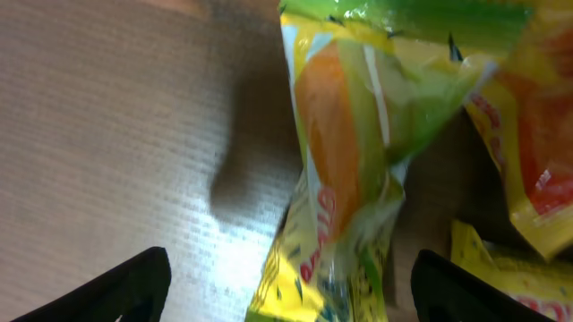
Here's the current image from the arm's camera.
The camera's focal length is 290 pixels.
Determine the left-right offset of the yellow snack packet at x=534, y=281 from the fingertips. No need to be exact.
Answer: 8cm right.
